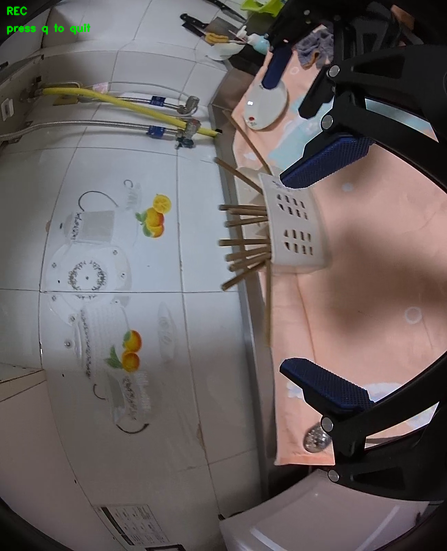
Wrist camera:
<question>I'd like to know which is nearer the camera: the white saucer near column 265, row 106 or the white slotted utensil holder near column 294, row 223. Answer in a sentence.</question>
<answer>Checking the white saucer near column 265, row 106 against the white slotted utensil holder near column 294, row 223, the one with less depth is the white slotted utensil holder.</answer>
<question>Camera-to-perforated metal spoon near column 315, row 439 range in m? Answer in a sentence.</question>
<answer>The range from the camera to the perforated metal spoon near column 315, row 439 is 0.281 m.</answer>
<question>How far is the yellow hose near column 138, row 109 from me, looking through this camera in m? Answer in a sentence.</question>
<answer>The depth of the yellow hose near column 138, row 109 is 0.380 m.</answer>
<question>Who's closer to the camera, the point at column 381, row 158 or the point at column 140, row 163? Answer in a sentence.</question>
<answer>Of the point at column 381, row 158 and the point at column 140, row 163, the camera is closer to the point at column 381, row 158.</answer>
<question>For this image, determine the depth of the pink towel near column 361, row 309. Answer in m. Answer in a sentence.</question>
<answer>Along the camera's viewing axis, the pink towel near column 361, row 309 is 0.279 m out.</answer>
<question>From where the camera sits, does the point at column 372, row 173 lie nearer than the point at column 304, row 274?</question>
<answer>Yes</answer>
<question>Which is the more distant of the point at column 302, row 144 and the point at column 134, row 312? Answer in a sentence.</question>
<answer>Looking at the point at column 302, row 144 and the point at column 134, row 312, the one further back is the point at column 302, row 144.</answer>
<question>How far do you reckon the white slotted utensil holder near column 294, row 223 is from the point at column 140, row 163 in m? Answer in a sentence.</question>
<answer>Between the white slotted utensil holder near column 294, row 223 and the point at column 140, row 163, the distance is 0.343 m.</answer>
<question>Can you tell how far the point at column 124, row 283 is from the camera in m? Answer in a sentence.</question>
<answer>Looking through the camera, the point at column 124, row 283 is about 0.314 m away.</answer>
